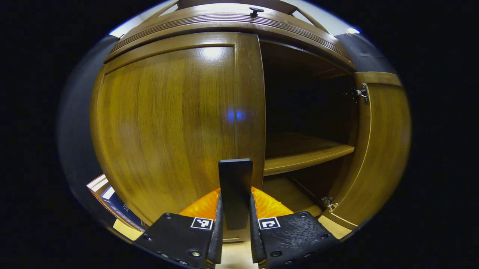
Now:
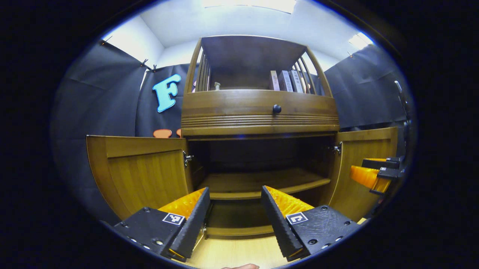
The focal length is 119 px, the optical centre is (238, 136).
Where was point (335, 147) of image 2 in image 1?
[358, 91]
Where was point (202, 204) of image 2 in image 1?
on the gripper
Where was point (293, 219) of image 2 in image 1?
on the gripper
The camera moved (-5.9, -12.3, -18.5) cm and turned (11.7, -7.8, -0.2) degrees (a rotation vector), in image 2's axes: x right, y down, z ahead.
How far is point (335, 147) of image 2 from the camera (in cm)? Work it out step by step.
In image 1: (358, 91)
Lens distortion: too large to triangulate
Depth by eye ~ 29.5 cm
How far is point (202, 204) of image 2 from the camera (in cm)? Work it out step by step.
In image 1: it moves with the camera, so can't triangulate
Depth by eye ~ 9.8 cm
